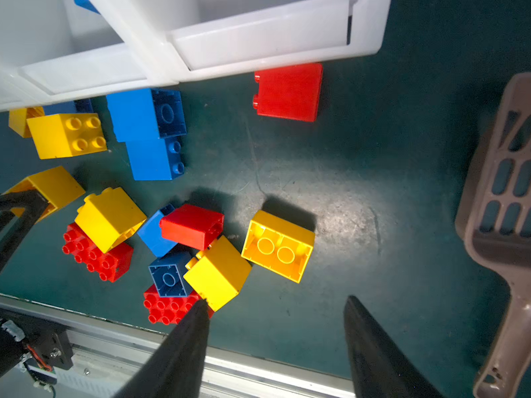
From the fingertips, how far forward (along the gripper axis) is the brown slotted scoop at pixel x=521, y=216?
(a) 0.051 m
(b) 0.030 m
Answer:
(a)
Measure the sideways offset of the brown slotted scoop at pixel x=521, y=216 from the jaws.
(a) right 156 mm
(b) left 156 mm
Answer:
(a)
